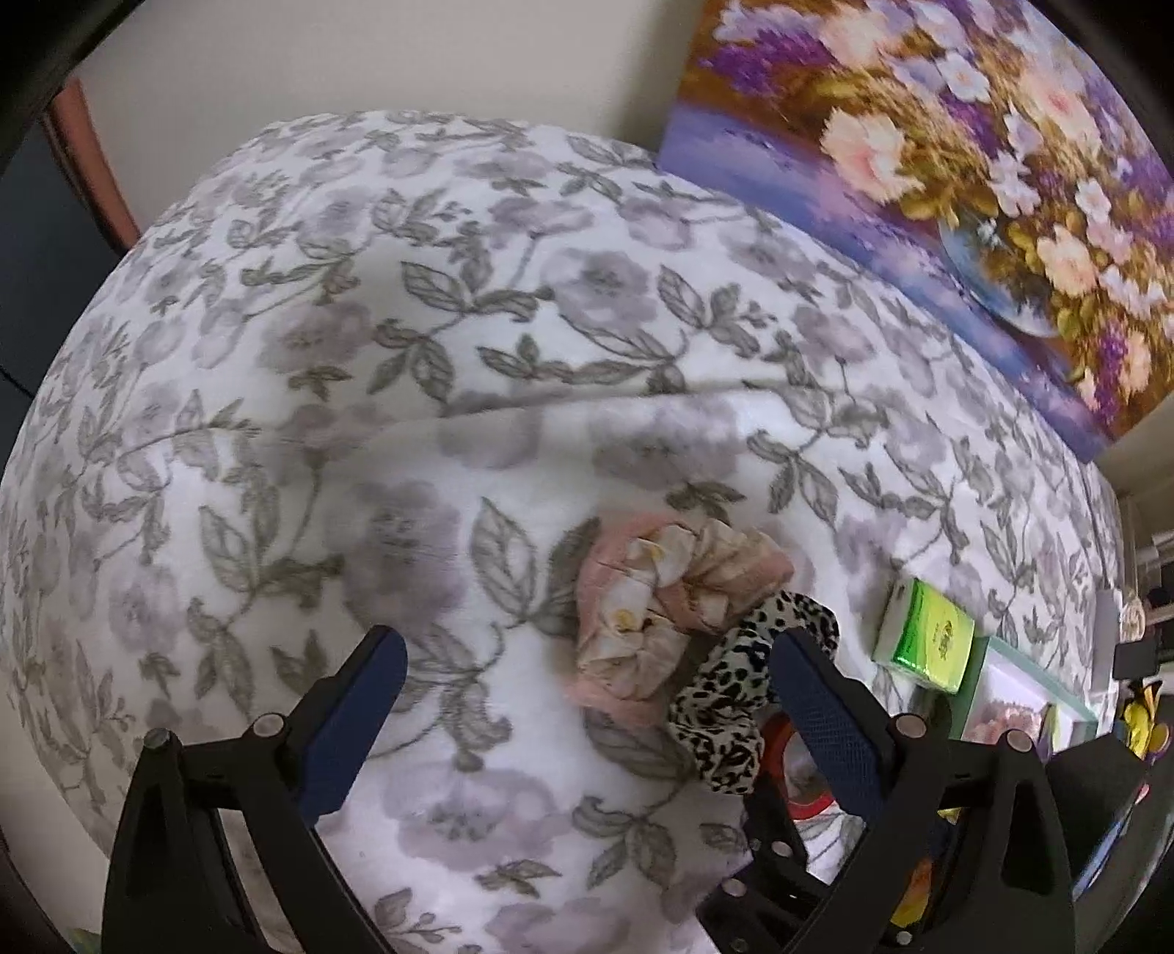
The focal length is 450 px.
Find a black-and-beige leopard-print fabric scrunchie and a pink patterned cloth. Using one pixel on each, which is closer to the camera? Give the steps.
Black-and-beige leopard-print fabric scrunchie: pixel (711, 713), depth ≈ 14.1 cm
Pink patterned cloth: pixel (658, 577), depth ≈ 16.7 cm
Compare the depths: 14.1 < 16.7
Closer to the camera: black-and-beige leopard-print fabric scrunchie
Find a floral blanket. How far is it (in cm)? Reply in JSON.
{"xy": [376, 379], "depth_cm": 20.6}
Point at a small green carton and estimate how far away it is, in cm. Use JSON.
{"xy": [927, 637], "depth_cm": 17.3}
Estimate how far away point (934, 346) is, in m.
0.271
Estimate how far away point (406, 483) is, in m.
0.191
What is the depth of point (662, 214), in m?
0.268
